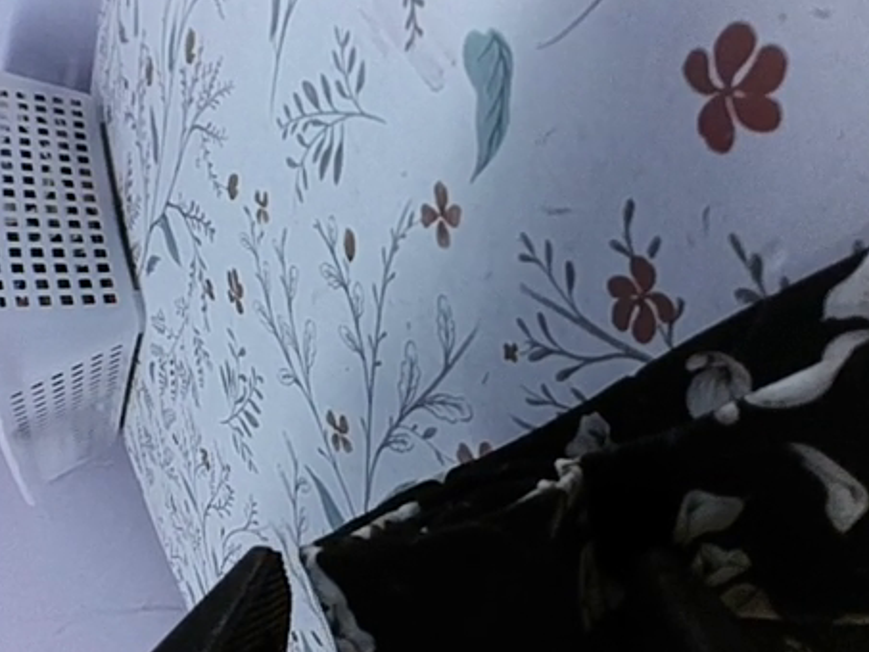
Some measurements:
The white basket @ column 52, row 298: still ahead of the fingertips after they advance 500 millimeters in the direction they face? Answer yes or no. No.
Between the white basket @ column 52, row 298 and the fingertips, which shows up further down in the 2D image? The fingertips.
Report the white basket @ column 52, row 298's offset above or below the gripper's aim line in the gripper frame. 75 millimeters down.
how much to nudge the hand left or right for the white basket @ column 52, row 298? 229 millimeters left.
